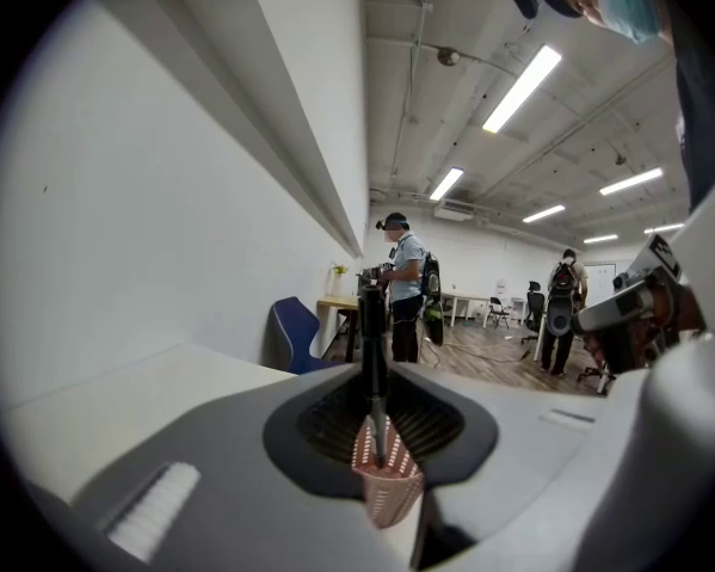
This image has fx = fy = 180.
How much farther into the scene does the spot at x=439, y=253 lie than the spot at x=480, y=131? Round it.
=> 245 centimeters
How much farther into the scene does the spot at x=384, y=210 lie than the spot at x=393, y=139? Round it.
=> 209 centimeters
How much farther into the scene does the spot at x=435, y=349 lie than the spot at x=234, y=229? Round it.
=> 194 centimeters
